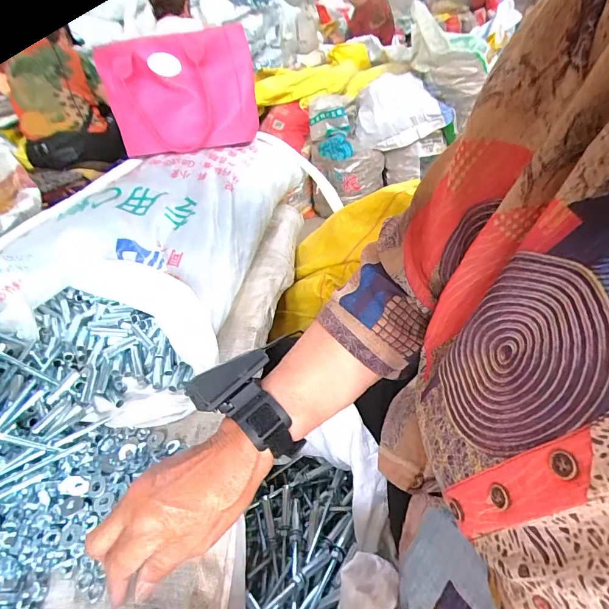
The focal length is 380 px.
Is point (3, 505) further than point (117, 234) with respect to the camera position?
No

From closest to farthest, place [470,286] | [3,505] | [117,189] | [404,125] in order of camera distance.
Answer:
[470,286], [3,505], [117,189], [404,125]

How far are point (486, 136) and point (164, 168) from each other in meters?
0.58

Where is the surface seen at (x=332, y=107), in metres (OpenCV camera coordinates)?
(0.118, -0.820, 1.573)

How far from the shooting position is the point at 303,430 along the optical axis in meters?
0.32

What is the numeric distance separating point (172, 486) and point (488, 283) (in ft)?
0.86

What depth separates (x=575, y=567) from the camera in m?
0.17

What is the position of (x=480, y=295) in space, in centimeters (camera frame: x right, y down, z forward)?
(12.1, -0.6, 26.0)

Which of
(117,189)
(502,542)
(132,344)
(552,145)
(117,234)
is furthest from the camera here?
(117,189)

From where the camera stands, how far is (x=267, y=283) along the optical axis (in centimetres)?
61.0

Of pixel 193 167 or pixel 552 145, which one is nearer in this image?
pixel 552 145

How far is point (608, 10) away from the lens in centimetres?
16.8

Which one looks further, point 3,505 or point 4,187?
point 4,187

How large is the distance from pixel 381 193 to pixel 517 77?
41.3cm

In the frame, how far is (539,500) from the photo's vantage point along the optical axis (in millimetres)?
185

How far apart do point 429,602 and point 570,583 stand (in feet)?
0.54

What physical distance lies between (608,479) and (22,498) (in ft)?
1.48

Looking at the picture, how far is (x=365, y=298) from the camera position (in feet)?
1.08

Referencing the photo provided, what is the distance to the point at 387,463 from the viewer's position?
38.9 centimetres

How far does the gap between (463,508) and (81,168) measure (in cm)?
204.5

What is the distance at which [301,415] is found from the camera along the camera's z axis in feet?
1.01

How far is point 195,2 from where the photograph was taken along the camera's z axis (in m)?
1.81

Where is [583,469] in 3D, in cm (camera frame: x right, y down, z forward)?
(12.6, 7.4, 17.1)
